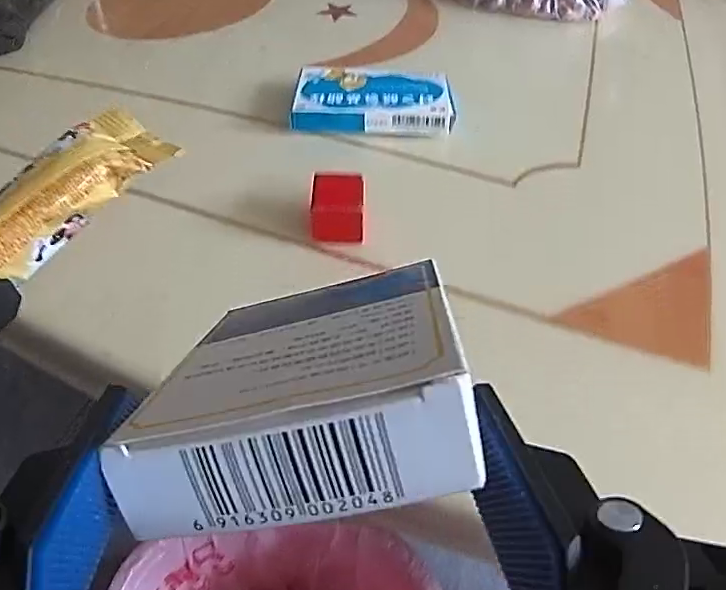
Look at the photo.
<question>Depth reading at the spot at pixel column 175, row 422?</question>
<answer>It's roughly 0.094m from the lens.</answer>
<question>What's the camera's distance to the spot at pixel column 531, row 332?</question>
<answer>Looks like 0.322m.</answer>
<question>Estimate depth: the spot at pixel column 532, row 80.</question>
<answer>The depth is 0.474m.</answer>
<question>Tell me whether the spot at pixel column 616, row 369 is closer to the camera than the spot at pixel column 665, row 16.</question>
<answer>yes</answer>
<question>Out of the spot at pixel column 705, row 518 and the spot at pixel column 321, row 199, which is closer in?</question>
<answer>The spot at pixel column 705, row 518 is in front.</answer>
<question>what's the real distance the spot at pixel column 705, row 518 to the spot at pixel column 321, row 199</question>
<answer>approx 0.267m</answer>
